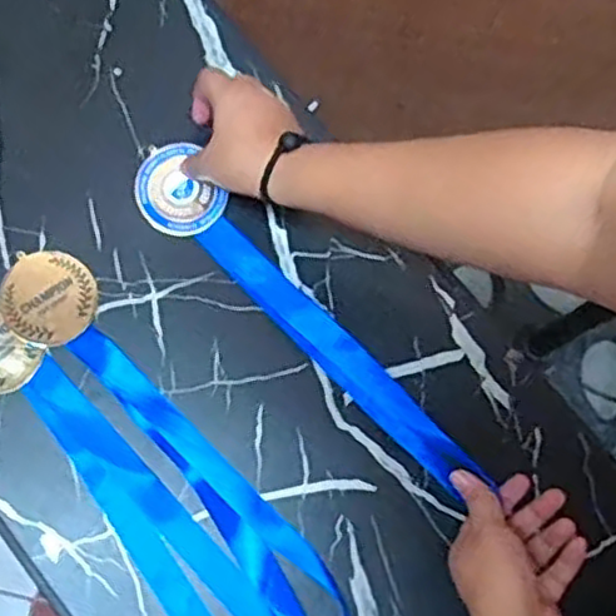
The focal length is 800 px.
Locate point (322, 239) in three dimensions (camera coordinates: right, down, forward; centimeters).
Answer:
(1.0, -5.4, 65.2)

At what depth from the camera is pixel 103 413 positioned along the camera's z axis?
0.596 metres

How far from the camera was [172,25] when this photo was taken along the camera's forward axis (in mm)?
683

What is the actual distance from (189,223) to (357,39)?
0.422m

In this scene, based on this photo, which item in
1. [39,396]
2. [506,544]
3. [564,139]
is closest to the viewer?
[564,139]

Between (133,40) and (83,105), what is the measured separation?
0.073m

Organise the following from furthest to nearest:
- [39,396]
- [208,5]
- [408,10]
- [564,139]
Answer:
[408,10] → [208,5] → [39,396] → [564,139]

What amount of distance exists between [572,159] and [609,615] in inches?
13.97

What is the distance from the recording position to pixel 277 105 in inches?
23.40

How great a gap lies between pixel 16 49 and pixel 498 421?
1.634 feet

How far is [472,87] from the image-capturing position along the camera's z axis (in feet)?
3.335

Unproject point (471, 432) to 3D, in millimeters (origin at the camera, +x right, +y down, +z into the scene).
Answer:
(123, 97, 624)

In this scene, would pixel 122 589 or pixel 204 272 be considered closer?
pixel 122 589

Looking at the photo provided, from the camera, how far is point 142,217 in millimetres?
636

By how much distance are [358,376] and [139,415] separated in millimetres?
169

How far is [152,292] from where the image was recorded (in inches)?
24.59

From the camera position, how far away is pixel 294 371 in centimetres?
61.9

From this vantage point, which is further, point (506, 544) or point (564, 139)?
point (506, 544)

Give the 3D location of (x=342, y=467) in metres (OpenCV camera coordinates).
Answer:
(0.025, 0.123, 0.609)

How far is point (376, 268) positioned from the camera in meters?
0.651

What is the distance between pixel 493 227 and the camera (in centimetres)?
43.8

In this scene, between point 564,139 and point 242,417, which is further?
point 242,417

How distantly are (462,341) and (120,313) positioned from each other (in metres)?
0.271
